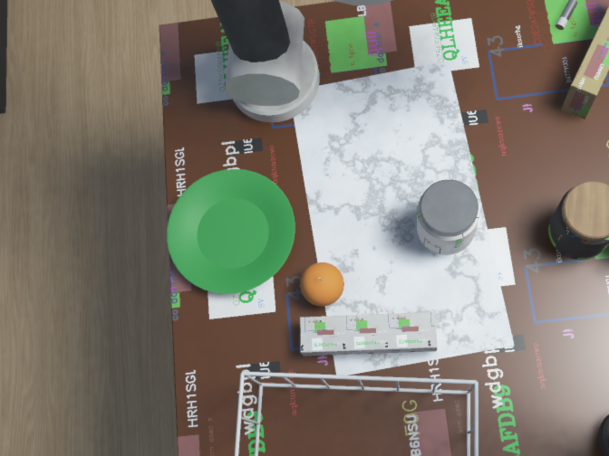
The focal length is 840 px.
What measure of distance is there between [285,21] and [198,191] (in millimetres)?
282

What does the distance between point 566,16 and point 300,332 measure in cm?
63.0

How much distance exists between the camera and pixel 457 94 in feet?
4.185

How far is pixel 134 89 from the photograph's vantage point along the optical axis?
209.3 centimetres

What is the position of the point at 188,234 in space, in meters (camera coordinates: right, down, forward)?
(-0.173, 0.010, 1.254)

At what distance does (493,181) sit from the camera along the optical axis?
123.1 cm

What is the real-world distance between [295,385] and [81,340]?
90.2 centimetres

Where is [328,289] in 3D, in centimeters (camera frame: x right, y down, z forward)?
(3.3, 8.4, 115.9)

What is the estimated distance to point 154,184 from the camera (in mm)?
2015

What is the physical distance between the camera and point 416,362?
1.170 meters

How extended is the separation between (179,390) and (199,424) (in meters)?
0.057

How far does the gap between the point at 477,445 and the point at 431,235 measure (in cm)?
28.6

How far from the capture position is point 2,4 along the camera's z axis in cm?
216.7

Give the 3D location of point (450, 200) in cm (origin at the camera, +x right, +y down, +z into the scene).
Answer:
(19.6, -3.7, 112.2)

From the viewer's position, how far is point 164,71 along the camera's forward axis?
4.416ft

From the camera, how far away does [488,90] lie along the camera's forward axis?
127.2 centimetres

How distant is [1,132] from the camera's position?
6.898 feet
